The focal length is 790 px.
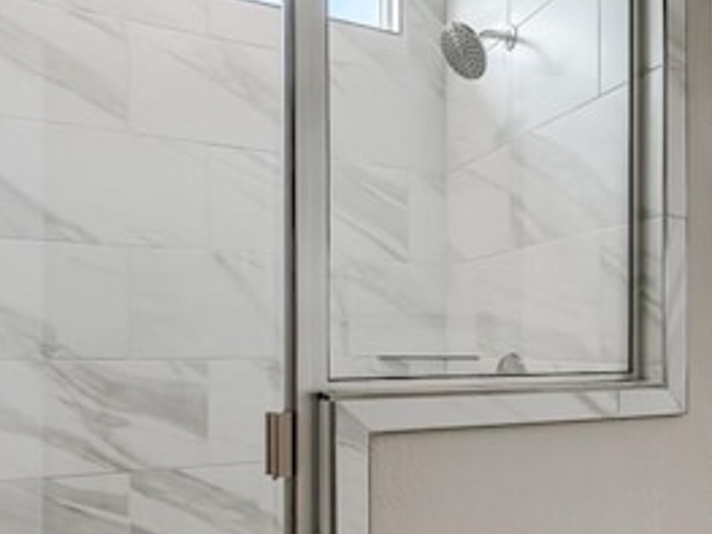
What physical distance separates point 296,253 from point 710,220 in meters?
0.83

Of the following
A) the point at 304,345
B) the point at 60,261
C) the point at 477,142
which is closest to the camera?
the point at 304,345

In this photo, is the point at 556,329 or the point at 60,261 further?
the point at 60,261

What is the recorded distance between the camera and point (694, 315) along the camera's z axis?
1.46 meters

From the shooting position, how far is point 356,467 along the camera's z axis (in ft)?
3.94

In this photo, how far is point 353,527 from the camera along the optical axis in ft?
3.91

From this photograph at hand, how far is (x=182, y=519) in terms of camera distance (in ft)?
6.75

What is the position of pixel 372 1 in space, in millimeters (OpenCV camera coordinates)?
(39, -423, 1340)

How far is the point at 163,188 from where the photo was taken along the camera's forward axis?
6.96ft

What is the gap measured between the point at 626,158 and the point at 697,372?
0.45 meters

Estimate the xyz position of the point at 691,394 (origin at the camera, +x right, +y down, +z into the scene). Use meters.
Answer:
(0.66, 0.25, 1.44)

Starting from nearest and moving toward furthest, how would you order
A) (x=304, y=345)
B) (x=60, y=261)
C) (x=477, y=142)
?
1. (x=304, y=345)
2. (x=477, y=142)
3. (x=60, y=261)

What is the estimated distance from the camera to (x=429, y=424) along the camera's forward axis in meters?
1.25

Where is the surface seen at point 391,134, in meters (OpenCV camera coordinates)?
(0.07, -0.22, 1.36)

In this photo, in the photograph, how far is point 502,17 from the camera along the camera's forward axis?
1.47m

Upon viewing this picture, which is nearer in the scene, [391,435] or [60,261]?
[391,435]

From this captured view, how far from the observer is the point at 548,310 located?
1448mm

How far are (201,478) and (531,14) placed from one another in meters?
1.38

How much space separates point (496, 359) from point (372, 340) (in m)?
0.24

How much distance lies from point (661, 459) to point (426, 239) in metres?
0.62

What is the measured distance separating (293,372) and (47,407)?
0.99 meters

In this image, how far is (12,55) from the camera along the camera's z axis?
203cm

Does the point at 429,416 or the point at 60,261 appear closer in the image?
the point at 429,416
